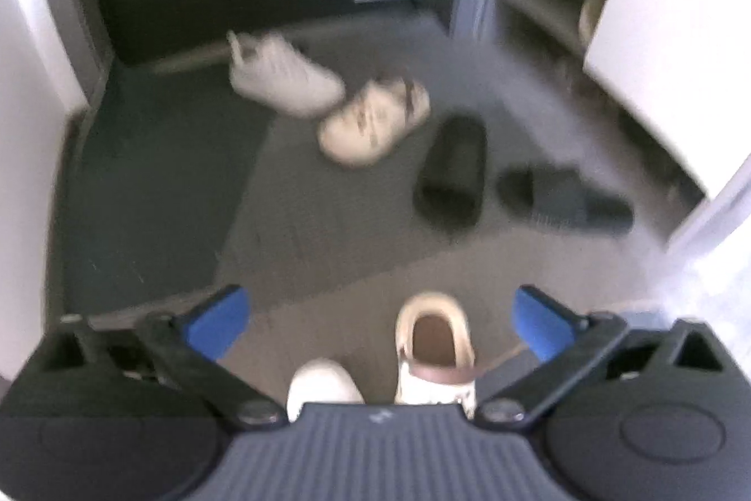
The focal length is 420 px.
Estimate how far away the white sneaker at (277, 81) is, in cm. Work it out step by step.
Physical span ≈ 13.7 cm
Opposite edges: (267, 105), (293, 47)
Apparent span = √((293 - 267)² + (105 - 47)²) = 64 px
Distance = focal length · physical span / apparent span = 420 · 13.7 / 64 = 89.9 cm
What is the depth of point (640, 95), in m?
0.662
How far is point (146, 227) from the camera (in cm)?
66.4
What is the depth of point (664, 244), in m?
0.710
